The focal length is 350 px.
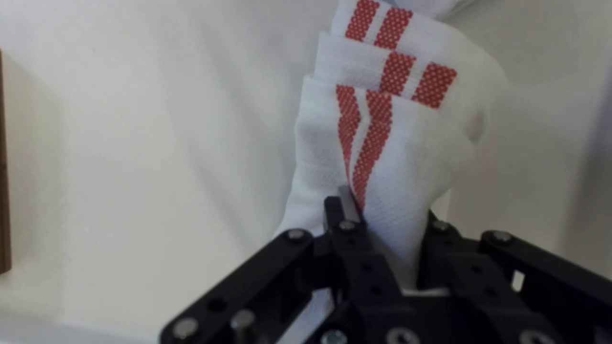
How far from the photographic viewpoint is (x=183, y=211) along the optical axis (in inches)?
8.40

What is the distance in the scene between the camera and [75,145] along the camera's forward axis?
0.214 metres

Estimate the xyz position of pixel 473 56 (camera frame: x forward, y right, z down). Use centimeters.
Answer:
(13.7, 6.5, -4.6)

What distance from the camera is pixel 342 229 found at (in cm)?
12.7

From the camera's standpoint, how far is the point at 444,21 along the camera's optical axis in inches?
6.82

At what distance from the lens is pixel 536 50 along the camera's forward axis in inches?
6.72

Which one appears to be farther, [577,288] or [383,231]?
[383,231]

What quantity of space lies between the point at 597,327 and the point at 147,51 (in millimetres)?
225

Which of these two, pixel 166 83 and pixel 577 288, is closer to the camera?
pixel 577 288

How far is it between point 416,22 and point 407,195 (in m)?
0.070

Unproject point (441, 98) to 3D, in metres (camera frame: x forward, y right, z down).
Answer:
(0.134, 0.051, -0.029)

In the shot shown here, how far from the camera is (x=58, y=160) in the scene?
0.716 feet

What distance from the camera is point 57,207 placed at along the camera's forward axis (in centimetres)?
22.5

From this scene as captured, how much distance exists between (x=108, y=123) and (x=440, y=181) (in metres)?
0.188

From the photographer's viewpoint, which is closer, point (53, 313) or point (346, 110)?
point (346, 110)

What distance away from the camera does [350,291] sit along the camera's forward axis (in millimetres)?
90

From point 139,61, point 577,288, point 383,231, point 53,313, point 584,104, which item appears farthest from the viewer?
point 53,313

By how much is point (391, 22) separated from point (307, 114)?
5.2cm

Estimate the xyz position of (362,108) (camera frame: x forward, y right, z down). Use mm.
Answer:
(144, 23, -27)

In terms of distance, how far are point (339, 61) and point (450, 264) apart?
0.095m

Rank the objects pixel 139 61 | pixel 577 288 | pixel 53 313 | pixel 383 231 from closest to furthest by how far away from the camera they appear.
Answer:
1. pixel 577 288
2. pixel 383 231
3. pixel 139 61
4. pixel 53 313

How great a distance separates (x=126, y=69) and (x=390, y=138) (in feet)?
0.516

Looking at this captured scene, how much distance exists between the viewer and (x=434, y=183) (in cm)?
13.1
